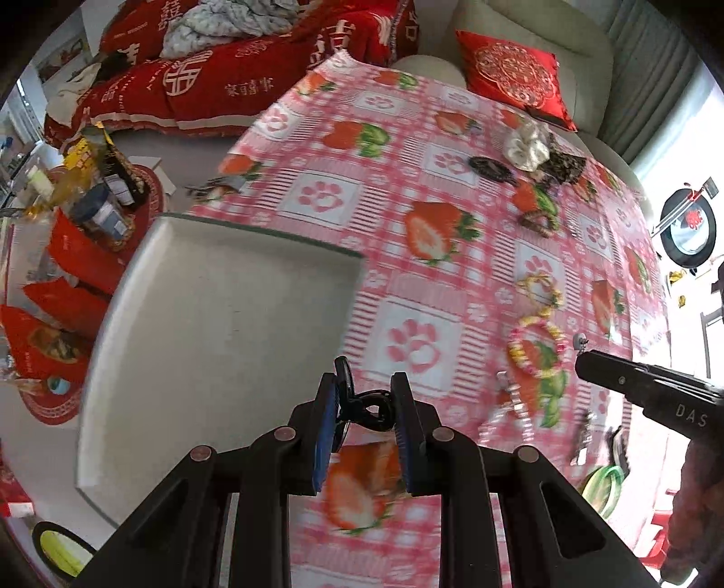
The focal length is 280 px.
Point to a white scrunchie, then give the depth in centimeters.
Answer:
[527, 144], 31.1 centimeters

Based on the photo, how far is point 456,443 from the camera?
2.87 inches

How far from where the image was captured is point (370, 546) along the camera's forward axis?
16.3cm

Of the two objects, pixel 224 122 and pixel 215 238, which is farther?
pixel 224 122

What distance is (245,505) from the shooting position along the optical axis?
0.161ft

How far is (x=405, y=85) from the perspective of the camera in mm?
396

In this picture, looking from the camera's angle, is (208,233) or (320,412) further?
(208,233)

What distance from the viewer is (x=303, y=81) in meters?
0.34

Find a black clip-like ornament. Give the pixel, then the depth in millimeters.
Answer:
[362, 402], 118 millimeters

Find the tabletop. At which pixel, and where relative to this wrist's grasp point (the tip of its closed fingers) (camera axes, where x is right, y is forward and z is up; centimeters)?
[452, 271], offset (8.3, 12.2, 7.0)

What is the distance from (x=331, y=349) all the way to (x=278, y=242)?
0.10m

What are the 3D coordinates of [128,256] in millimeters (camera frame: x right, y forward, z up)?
(-510, 433, 114)

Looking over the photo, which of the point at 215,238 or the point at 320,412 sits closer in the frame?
the point at 320,412

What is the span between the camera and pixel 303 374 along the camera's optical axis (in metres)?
0.20

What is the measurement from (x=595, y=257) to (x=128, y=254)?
85.1 centimetres

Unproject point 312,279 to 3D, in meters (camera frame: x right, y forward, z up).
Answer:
(-0.044, 0.230, 0.024)

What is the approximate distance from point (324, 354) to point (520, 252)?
23.4 centimetres

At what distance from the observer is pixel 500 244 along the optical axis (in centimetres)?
27.2

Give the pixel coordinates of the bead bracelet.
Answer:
(536, 350)

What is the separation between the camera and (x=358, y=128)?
32.3cm

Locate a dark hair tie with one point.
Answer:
(491,167)

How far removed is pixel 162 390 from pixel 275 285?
0.446ft
